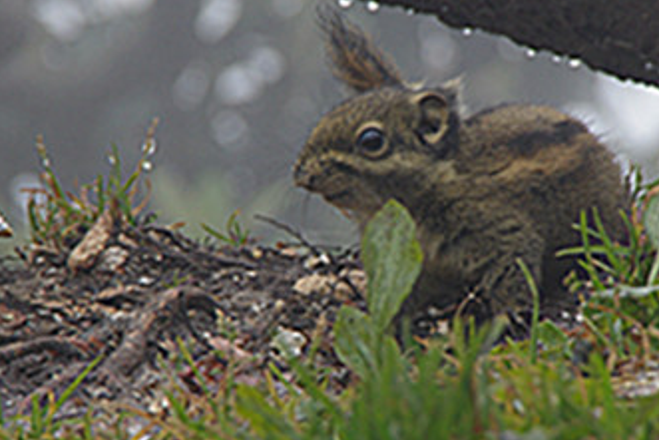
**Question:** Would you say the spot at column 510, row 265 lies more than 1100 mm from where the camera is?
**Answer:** no

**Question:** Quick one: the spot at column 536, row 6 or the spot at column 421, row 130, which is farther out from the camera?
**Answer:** Between the spot at column 536, row 6 and the spot at column 421, row 130, the one that lies farther from the camera is the spot at column 536, row 6.

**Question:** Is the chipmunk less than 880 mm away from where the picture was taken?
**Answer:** yes

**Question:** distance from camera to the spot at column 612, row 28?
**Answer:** From the viewpoint of this photo, the spot at column 612, row 28 is 554 mm away.

